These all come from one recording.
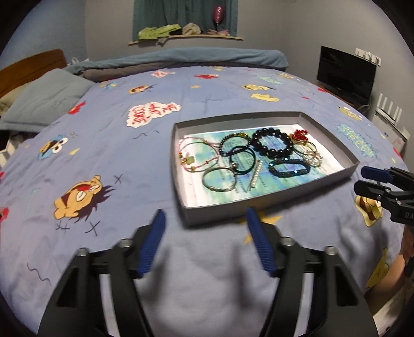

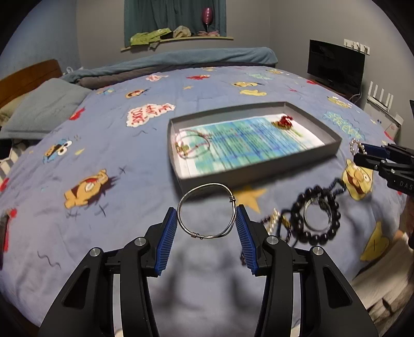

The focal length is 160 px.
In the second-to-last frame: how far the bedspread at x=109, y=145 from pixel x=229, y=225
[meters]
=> Between the bedspread at x=109, y=145 and pixel x=229, y=225, the distance is 0.281 metres.
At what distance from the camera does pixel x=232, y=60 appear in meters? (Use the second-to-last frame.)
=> The depth of pixel x=232, y=60 is 0.983 metres.
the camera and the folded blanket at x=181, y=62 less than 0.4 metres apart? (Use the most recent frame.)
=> No
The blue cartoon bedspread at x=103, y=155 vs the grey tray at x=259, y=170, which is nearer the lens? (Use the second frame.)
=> In the depth comparison of the blue cartoon bedspread at x=103, y=155 and the grey tray at x=259, y=170, the closer one is the grey tray.
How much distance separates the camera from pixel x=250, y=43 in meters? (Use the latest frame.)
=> From where the picture was taken, pixel x=250, y=43 is about 1.837 metres away.
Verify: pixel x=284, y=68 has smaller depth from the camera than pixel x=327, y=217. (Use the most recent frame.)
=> No
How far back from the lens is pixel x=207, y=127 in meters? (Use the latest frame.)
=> The estimated depth of pixel x=207, y=127 from the camera is 0.330 metres.
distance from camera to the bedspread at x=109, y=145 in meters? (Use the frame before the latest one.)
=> From where the picture was taken, the bedspread at x=109, y=145 is about 0.284 metres away.
